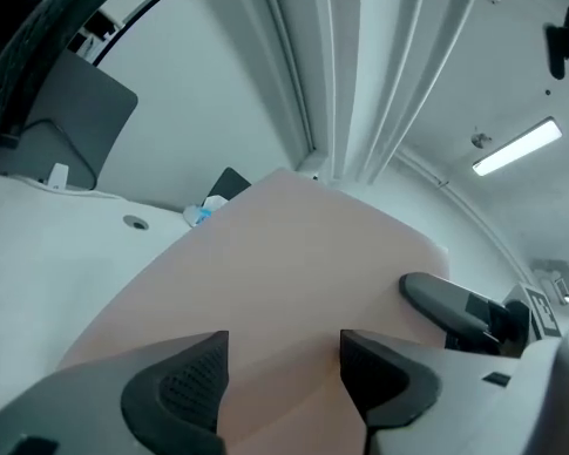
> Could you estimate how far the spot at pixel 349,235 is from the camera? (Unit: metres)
0.130
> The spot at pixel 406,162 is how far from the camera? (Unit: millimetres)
2414
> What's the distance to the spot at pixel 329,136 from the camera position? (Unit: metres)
1.547
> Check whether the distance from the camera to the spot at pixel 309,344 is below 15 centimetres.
Yes.
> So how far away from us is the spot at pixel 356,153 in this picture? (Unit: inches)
87.0
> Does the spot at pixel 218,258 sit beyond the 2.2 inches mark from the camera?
Yes.
